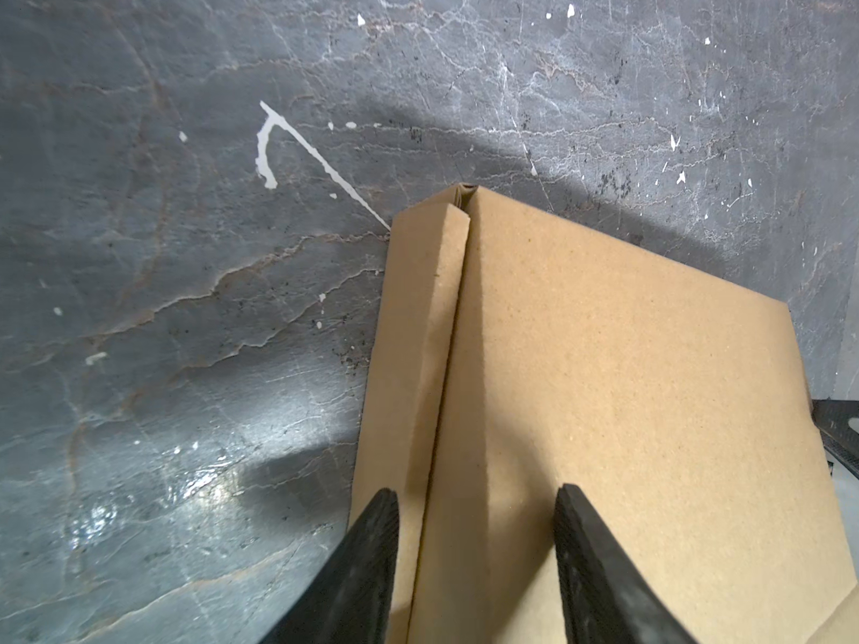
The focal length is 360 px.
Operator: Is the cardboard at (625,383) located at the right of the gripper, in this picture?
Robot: yes
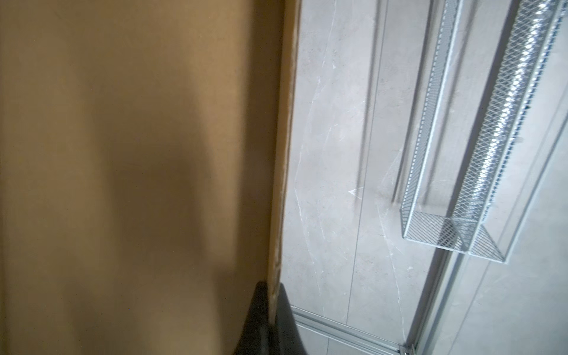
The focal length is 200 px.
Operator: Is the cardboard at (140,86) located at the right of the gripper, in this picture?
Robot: no
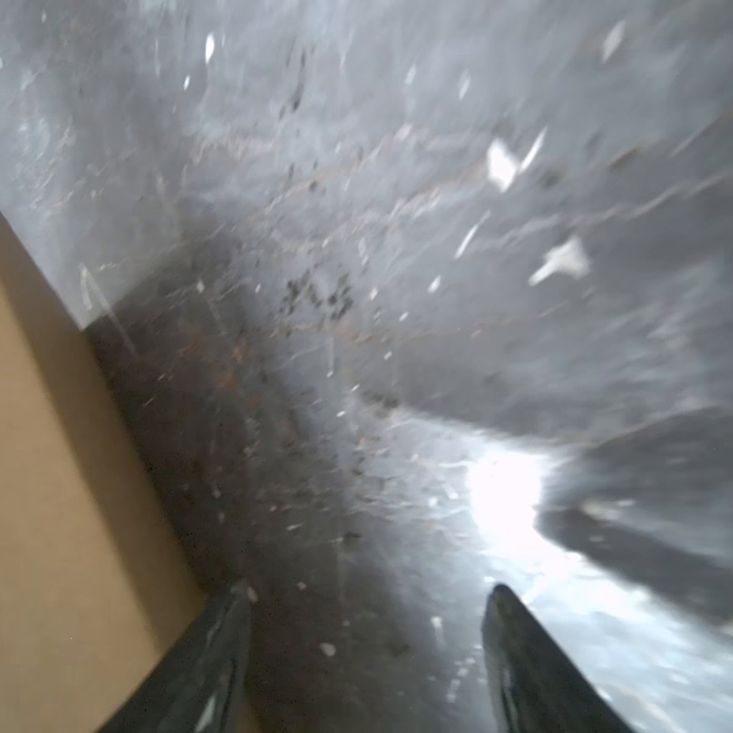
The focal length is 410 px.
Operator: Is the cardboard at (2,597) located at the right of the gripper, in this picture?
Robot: no
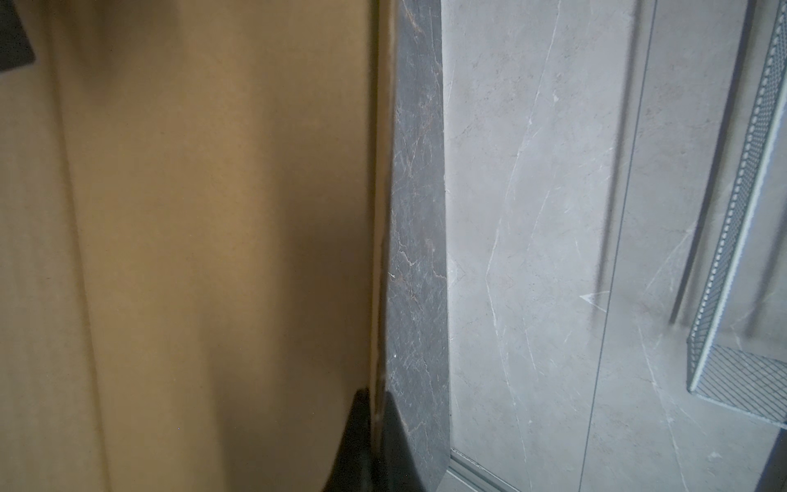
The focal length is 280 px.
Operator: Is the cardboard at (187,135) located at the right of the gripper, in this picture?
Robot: no
